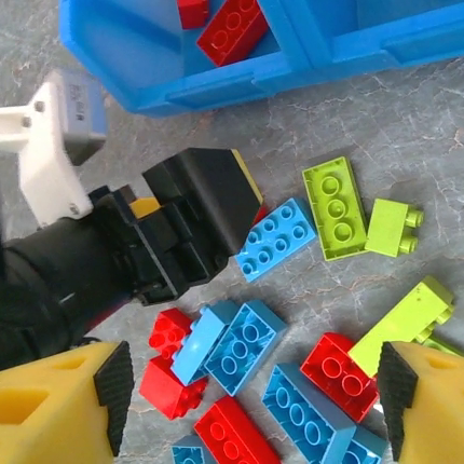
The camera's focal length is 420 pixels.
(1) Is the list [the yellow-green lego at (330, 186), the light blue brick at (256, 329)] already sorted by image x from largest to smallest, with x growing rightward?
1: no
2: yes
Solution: 2
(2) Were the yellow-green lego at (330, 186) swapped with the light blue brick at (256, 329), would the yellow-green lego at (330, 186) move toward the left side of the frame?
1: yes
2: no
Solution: 1
